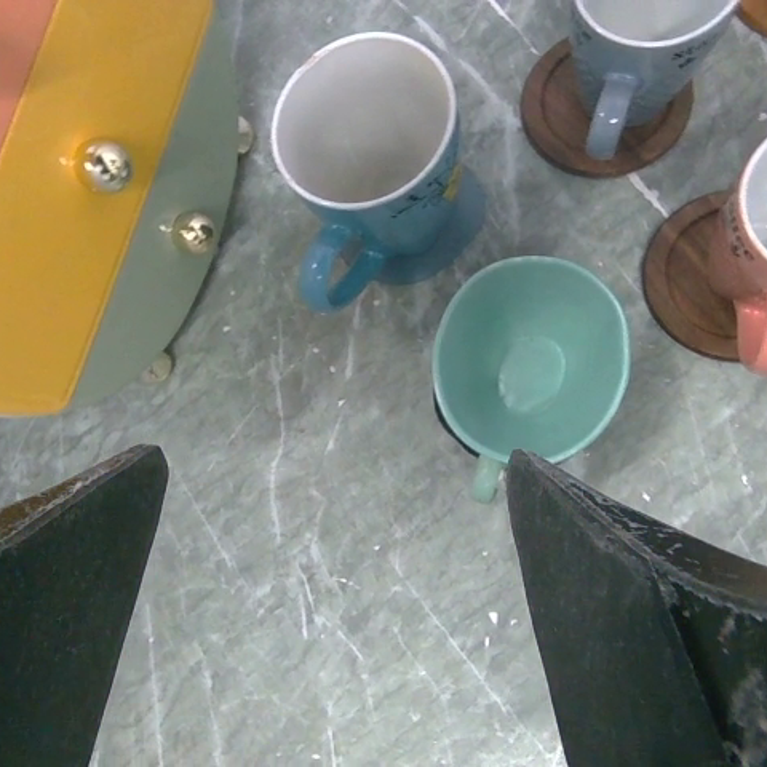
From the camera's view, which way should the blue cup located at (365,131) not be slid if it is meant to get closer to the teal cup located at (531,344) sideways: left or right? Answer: left
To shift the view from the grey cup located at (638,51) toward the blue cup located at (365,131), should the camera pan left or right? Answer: left
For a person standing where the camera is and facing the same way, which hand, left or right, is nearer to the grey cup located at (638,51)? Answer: right
